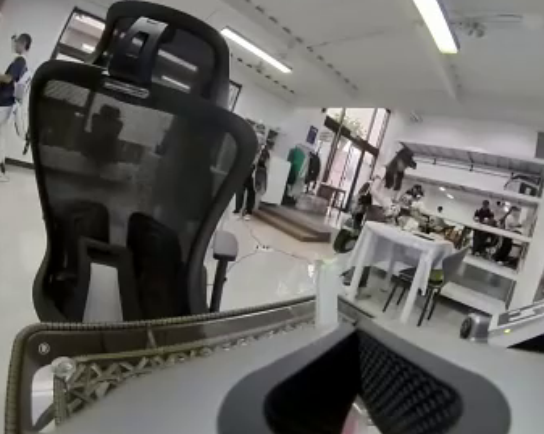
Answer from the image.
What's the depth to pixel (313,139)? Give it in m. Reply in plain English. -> Pixel (313,139) appears at a camera distance of 4.28 m.
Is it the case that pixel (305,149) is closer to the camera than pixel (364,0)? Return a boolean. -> False
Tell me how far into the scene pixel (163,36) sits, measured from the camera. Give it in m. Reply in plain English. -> The distance from the camera to pixel (163,36) is 0.37 m.
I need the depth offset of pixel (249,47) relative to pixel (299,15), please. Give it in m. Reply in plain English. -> The depth of pixel (249,47) minus the depth of pixel (299,15) comes out to 0.71 m.
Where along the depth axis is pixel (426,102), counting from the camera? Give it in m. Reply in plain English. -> Seen from the camera, pixel (426,102) lies at a depth of 2.90 m.
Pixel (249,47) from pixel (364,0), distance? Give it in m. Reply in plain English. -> The distance of pixel (249,47) from pixel (364,0) is about 1.86 m.
